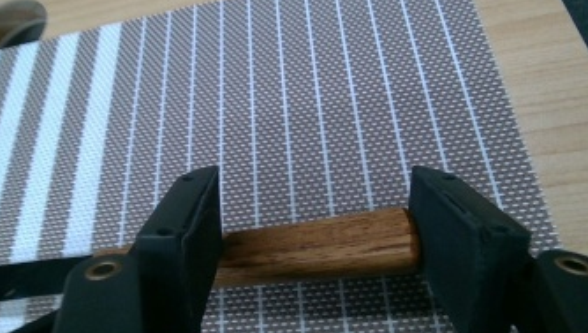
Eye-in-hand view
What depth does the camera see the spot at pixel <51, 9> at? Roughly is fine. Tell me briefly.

Roughly 8 inches from the viewpoint.

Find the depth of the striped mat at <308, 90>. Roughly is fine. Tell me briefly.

6 inches.

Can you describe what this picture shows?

A dark gripper is positioned around a brown wooden object above a striped woven mat on a light wood surface.

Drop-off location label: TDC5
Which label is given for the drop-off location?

TDC5

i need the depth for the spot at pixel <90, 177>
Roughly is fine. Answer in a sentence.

It's 6 inches away.

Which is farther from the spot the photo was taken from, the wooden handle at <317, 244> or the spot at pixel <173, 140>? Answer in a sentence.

The spot at pixel <173, 140> is farther.

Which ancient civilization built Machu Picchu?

The Inca civilization built Machu Picchu in the 15th century.

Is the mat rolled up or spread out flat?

It is spread out flat.

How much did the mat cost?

I can't tell its price from the photo.

